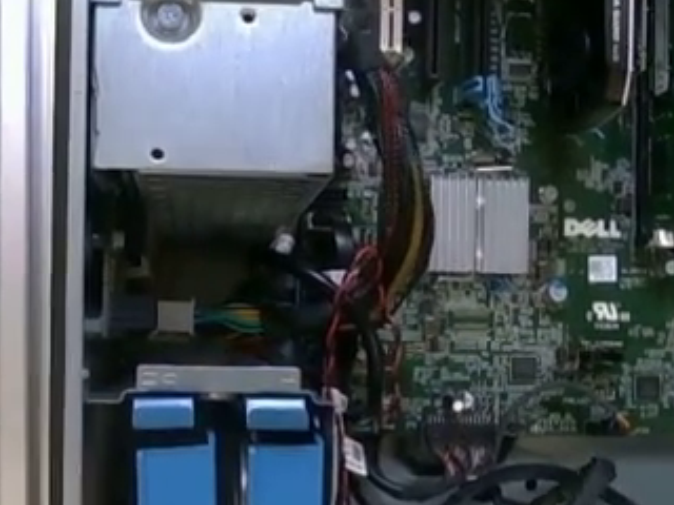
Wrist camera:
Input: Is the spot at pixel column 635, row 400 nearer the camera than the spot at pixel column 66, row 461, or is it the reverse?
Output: the spot at pixel column 66, row 461
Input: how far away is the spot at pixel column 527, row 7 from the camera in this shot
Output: approximately 39.3 cm
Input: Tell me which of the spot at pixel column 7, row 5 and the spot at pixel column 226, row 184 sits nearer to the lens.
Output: the spot at pixel column 226, row 184
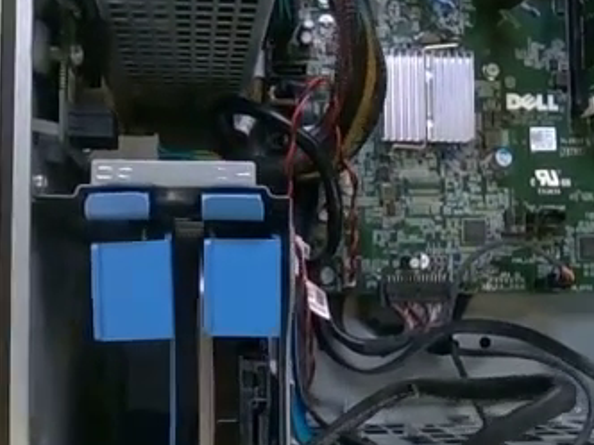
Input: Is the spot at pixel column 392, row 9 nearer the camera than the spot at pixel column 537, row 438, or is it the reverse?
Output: the spot at pixel column 537, row 438
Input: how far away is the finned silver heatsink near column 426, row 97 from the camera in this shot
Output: approximately 34.3 cm
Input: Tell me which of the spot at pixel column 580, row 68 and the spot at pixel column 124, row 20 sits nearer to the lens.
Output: the spot at pixel column 124, row 20
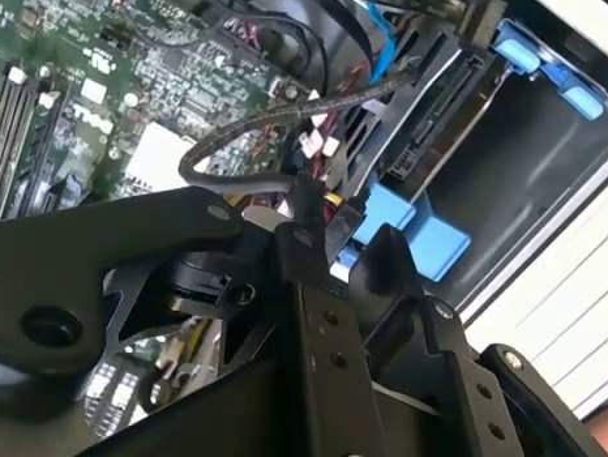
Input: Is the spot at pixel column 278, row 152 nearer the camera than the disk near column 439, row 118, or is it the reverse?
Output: the disk near column 439, row 118
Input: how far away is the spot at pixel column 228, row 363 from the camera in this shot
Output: approximately 10.8 cm
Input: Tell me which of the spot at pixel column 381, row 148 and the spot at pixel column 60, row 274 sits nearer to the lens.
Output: the spot at pixel column 60, row 274
